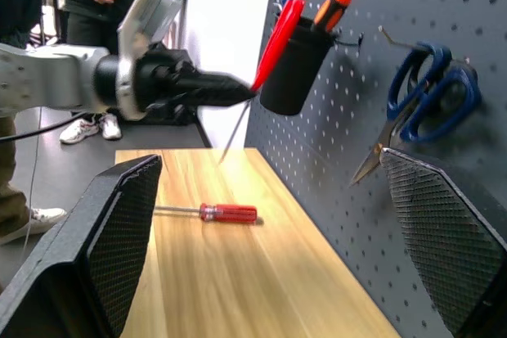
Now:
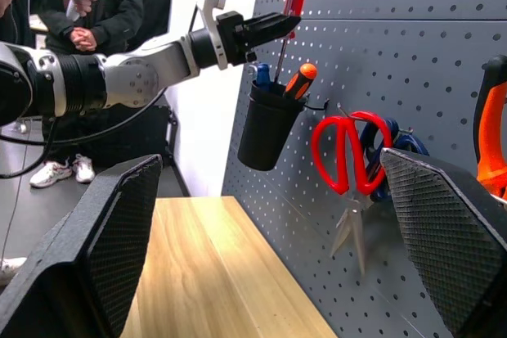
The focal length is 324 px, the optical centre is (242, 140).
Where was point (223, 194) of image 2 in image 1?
[246, 146]
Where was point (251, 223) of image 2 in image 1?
[274, 175]
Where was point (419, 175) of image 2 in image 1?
on the gripper
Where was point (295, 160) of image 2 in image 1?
[323, 106]
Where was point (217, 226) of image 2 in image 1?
[239, 177]
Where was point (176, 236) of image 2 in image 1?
[196, 187]
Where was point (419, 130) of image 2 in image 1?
[478, 58]
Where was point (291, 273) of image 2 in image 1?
[316, 226]
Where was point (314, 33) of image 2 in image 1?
out of view
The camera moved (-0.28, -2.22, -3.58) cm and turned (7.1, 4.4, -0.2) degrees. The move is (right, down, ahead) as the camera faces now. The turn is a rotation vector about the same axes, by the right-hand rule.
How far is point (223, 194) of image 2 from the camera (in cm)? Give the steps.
Match in image 1: (246, 146)
Lens distortion: small
With the camera's turn undone = (246, 146) rotated by (-7.1, -4.4, 0.2) degrees = (221, 187)
Shift in y = 187 - 194 = -7 px, too small to triangulate
Depth ≈ 81.8 cm
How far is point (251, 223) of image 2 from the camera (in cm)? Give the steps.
Match in image 1: (274, 175)
Lens distortion: small
With the camera's turn undone = (274, 175) rotated by (-7.1, -4.4, 0.2) degrees = (249, 216)
Shift in y = 216 - 223 = -7 px, too small to triangulate
Depth ≈ 65.7 cm
